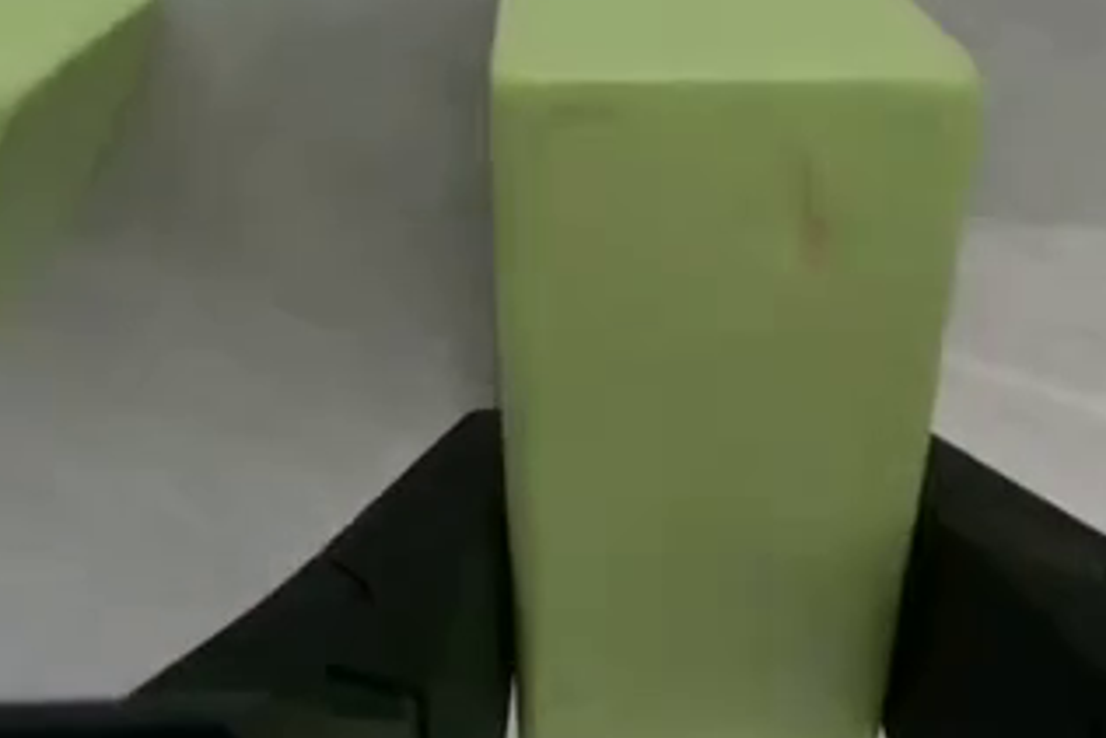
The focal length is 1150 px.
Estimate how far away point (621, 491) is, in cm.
8.2
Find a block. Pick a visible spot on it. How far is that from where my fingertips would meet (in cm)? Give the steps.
Where the fingertips would meet: at (708, 478), depth ~ 10.9 cm
Block: at (719, 358), depth ~ 7.8 cm
Forward = object depth - fingertip depth = 7.8 - 10.9 = -3.1 cm
Right of the fingertips ~ -0.2 cm
Down from the fingertips ~ -1.3 cm
Distance = sqrt(forward**2 + right**2 + down**2) = sqrt((-3.1)**2 + (-0.2)**2 + (-1.3)**2) = 3.4 cm
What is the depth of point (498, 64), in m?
0.072
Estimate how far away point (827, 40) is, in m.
0.076
